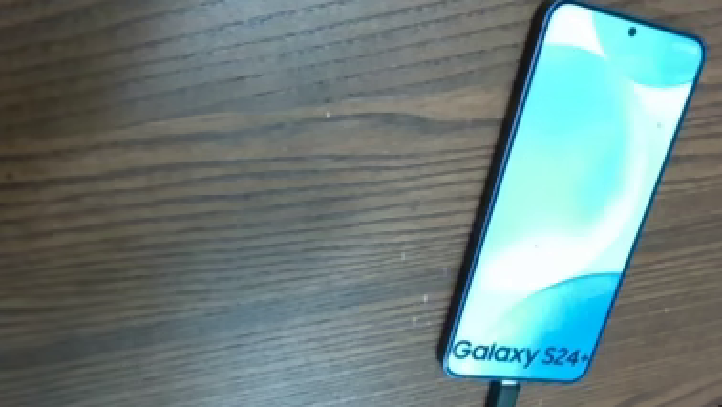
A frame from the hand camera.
* **distant one of the surface at (677, 128), the surface at (222, 41):** The surface at (677, 128).
* **distance between the surface at (455, 174) and the surface at (447, 220):** 0.019 m.
* **the surface at (190, 406) z distance from camera:** 0.243 m.
* **range the surface at (677, 128) to the surface at (530, 115):** 0.068 m.
* **depth of the surface at (530, 115):** 0.238 m.
* **depth of the surface at (434, 249):** 0.253 m.
* **depth of the surface at (447, 220):** 0.251 m.
